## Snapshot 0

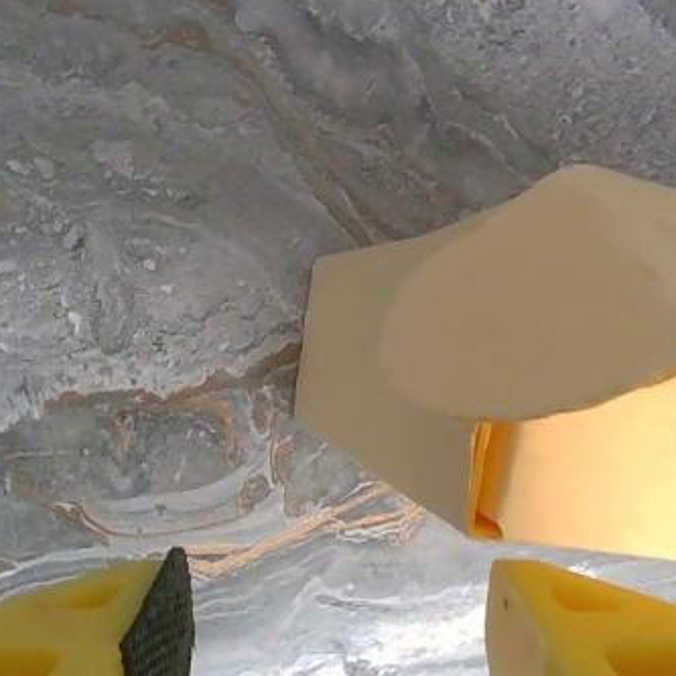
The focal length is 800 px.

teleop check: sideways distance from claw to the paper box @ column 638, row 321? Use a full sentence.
Relative to the jaws, the side-to-side position of the paper box @ column 638, row 321 is 31 mm to the right.

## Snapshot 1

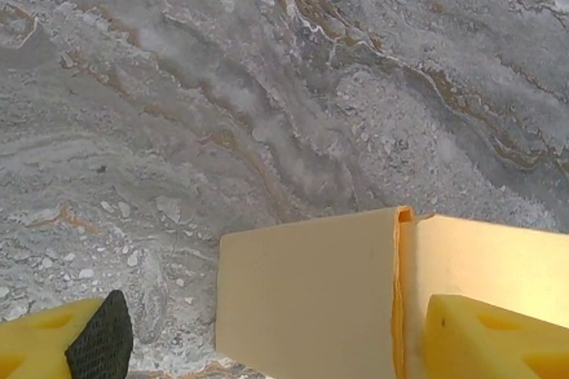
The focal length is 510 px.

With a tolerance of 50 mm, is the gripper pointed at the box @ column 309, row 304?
Yes.

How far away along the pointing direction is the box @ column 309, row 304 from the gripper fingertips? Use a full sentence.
Measured along the approach axis, the fingertips are short of the box @ column 309, row 304 by 25 mm.

